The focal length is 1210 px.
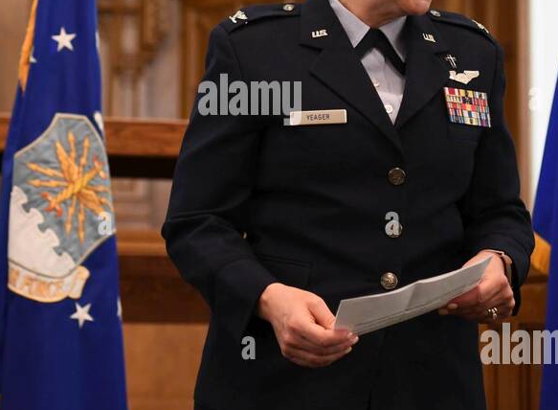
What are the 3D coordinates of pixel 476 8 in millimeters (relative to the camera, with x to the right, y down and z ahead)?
(1083, -1081, 6611)

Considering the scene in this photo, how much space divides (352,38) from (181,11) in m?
5.72

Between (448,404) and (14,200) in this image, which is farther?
(14,200)

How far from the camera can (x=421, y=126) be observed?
1.78 metres

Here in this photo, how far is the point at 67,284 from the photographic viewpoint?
145 inches

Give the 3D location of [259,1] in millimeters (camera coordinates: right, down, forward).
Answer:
(-114, -1212, 7143)

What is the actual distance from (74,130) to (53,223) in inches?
12.1

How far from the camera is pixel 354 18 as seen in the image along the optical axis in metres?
1.85

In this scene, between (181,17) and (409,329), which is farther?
(181,17)

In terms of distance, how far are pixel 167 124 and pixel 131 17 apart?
3114 millimetres

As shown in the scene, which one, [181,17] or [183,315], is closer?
[183,315]

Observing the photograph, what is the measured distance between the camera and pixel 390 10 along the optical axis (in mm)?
1819

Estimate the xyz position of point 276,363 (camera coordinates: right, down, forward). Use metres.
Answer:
(0.00, 0.22, 1.70)

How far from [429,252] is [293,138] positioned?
0.84 ft

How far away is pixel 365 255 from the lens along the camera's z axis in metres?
1.71

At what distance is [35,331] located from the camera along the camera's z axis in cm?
365

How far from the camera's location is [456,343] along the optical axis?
1.78m

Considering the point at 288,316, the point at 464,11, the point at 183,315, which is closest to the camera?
the point at 288,316

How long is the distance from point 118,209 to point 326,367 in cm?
549

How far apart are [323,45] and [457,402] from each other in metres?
0.56

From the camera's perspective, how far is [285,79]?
5.80 feet

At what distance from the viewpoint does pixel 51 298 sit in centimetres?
367

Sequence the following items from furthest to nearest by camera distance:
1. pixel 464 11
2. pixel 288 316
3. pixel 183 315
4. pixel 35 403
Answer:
pixel 464 11, pixel 183 315, pixel 35 403, pixel 288 316
